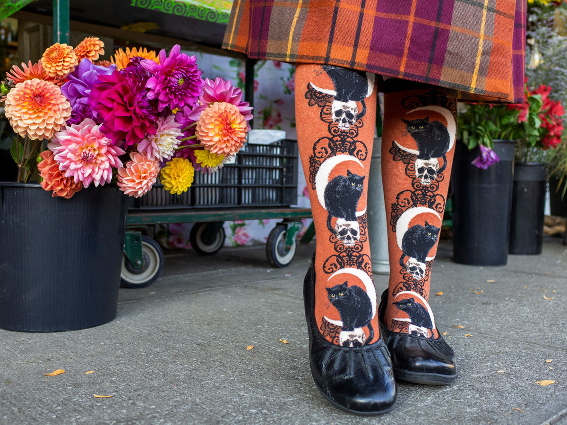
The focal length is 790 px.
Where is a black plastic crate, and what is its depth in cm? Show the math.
Pixel: (237, 182)
Edge pixels: (130, 207), (296, 166)
Size in pixels = √((296 − 130)² + (207 − 166)²) = 171 px
Real size ≈ 44.1 cm
Distance = focal length × real size ÷ size in pixels = 790 × 44.1 ÷ 171 = 203.7 cm
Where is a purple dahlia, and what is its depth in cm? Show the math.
Pixel: (123, 108)
Edge pixels: (104, 75), (141, 139)
Size in pixels = √((141 − 104)² + (139 − 75)²) = 74 px
Real size ≈ 11.2 cm
Distance = focal length × real size ÷ size in pixels = 790 × 11.2 ÷ 74 = 119.6 cm
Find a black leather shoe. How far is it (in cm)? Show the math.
Pixel: (348, 367)
Edge pixels: (303, 285), (382, 412)
Size in pixels = √((382 − 303)² + (412 − 285)²) = 150 px
Real size ≈ 18.9 cm
Distance = focal length × real size ÷ size in pixels = 790 × 18.9 ÷ 150 = 99.5 cm
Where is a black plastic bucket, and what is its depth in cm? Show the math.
Pixel: (482, 206)
Edge pixels: (478, 264), (494, 140)
Size in pixels = √((494 − 478)² + (264 − 140)²) = 125 px
Real size ≈ 34.4 cm
Distance = focal length × real size ÷ size in pixels = 790 × 34.4 ÷ 125 = 217.4 cm
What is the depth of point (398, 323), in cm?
114.0
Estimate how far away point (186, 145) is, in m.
1.33
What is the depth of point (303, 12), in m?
1.03
